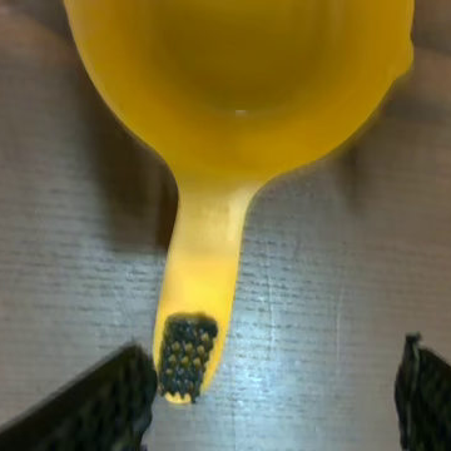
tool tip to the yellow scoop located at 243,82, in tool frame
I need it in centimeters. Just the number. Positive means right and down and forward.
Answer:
(-0.9, -5.9, +4.5)
